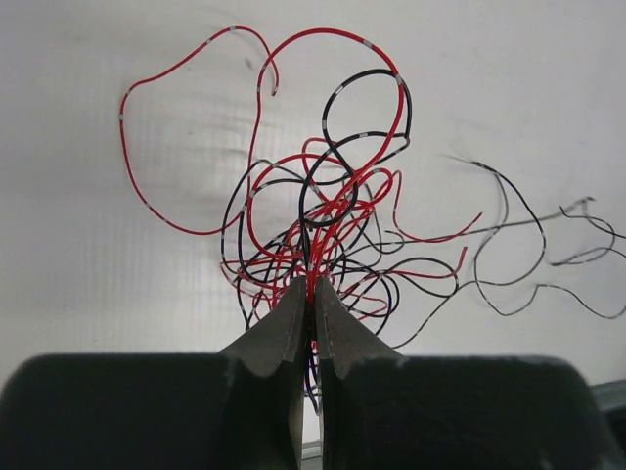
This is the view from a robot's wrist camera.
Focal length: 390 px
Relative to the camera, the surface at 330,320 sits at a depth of 0.095 metres.
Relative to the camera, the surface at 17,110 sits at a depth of 0.185 metres.
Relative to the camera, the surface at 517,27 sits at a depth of 0.269 metres.
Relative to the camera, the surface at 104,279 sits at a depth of 0.222 metres.
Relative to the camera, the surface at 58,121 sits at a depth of 0.192 metres.
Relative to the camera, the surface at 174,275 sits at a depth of 0.236 metres.
